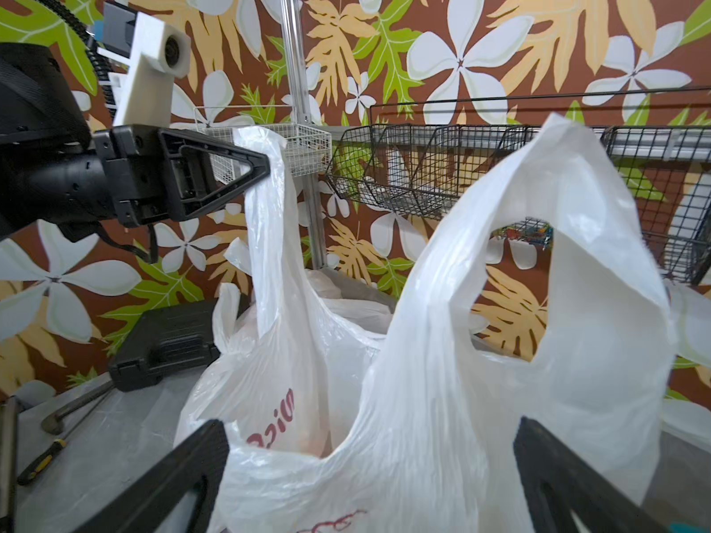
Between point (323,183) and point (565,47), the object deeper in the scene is point (323,183).
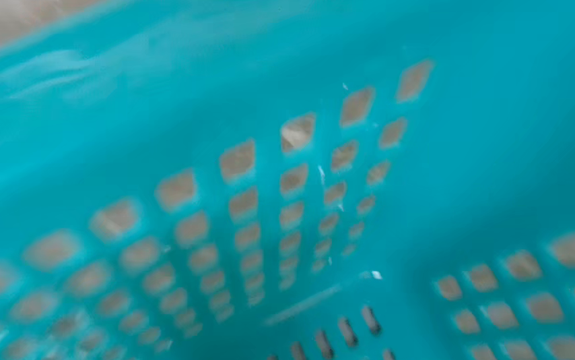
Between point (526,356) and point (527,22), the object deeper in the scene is point (526,356).
